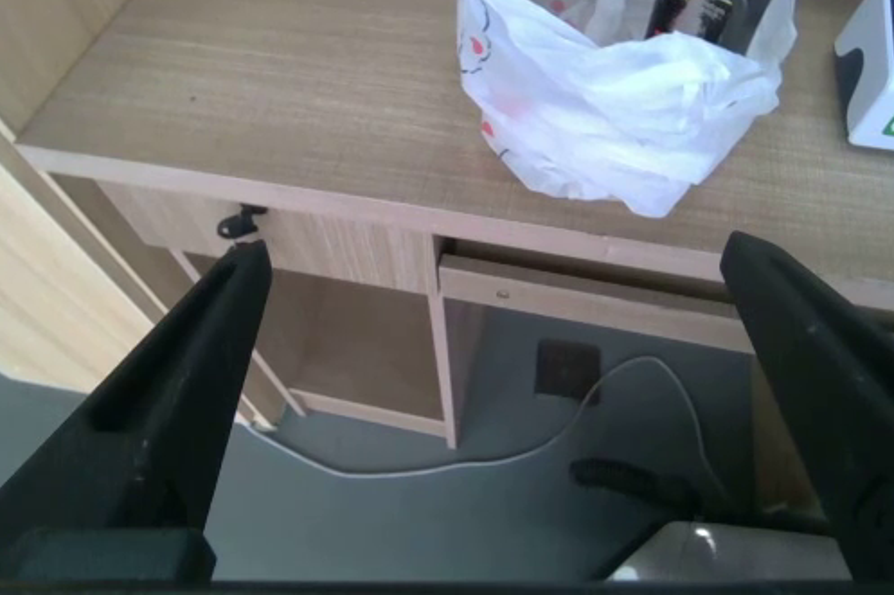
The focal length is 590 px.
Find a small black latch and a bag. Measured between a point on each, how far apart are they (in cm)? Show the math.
Small black latch: at (236, 225), depth: about 45.9 cm
Bag: at (621, 110), depth: about 28.3 cm
Difference in the image plane: about 24.9 cm
Depth difference = 45.9 - 28.3 = 17.6 cm
Distance = sqrt(difference in the image plane^2 + depth difference^2) = sqrt(24.9^2 + 17.6^2) = 30.5 cm
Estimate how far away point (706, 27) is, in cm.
37.6
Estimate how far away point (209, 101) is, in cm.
45.6
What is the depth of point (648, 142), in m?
0.308
